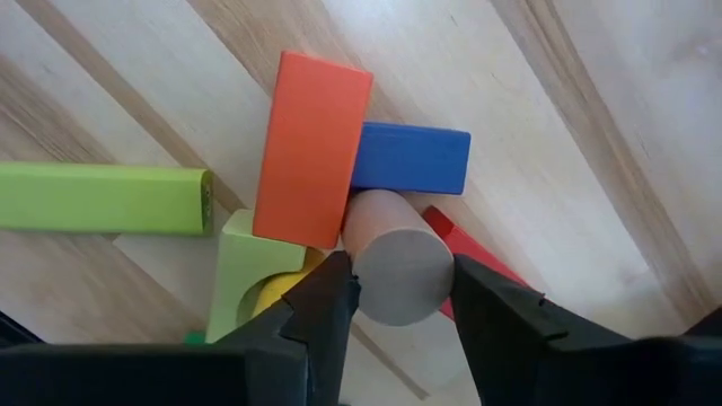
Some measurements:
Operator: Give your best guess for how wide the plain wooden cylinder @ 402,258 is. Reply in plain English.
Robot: 2.5 centimeters wide.
